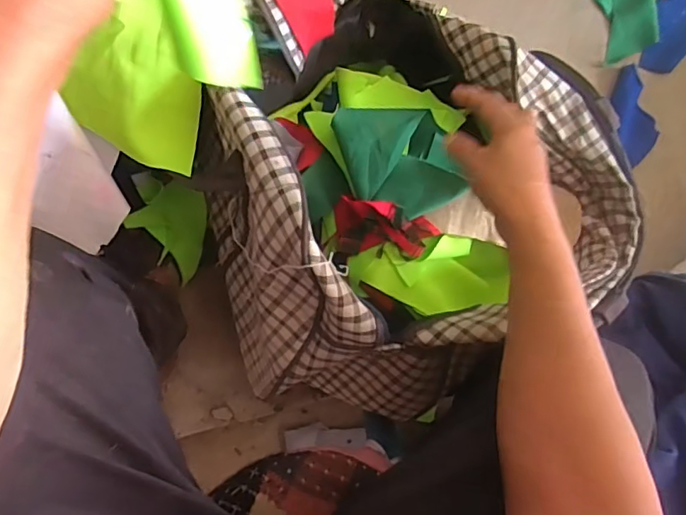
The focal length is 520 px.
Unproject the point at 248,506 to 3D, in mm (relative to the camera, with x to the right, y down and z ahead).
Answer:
(-84, 219, 451)

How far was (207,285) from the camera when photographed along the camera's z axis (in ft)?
2.06

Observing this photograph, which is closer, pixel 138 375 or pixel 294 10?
pixel 138 375

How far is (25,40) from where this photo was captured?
163 millimetres

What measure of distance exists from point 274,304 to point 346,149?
17.1 cm

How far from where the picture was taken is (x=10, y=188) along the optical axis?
0.18 metres

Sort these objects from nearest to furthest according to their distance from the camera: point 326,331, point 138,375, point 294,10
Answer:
point 138,375, point 326,331, point 294,10

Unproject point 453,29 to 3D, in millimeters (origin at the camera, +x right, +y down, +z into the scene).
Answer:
(108, -222, 524)

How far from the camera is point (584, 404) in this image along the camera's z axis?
1.033 feet

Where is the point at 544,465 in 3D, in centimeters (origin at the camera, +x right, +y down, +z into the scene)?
(12.5, 12.9, 32.0)

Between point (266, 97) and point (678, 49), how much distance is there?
22.69 inches

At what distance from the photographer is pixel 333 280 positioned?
39.8 centimetres

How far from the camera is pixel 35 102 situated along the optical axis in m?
0.17

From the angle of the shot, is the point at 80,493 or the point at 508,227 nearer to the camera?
the point at 80,493

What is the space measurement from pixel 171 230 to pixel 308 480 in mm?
306

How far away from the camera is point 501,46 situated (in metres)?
0.50

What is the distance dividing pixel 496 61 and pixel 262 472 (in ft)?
1.44

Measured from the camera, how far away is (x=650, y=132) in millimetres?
722

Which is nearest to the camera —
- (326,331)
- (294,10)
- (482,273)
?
(326,331)

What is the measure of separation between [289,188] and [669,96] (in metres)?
0.66

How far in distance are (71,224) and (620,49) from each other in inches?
28.74

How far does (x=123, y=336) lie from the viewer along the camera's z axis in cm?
29.1

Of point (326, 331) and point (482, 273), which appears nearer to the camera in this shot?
point (326, 331)
